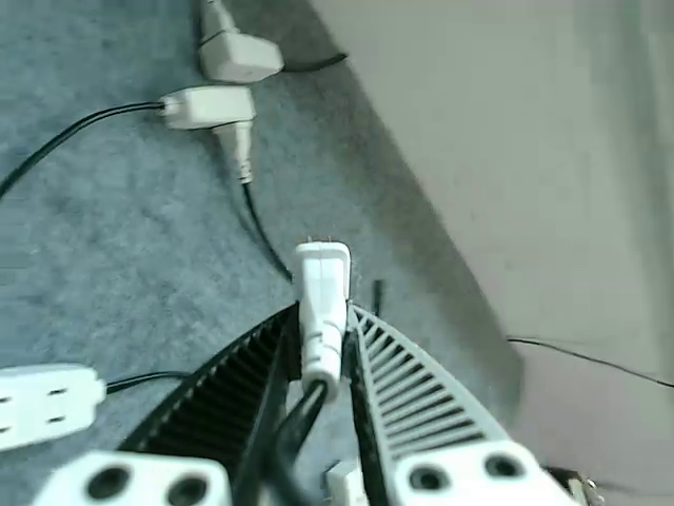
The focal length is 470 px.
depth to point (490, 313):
656 mm
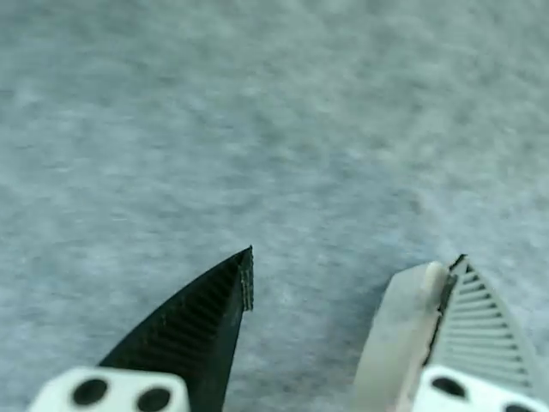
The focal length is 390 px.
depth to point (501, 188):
106 mm
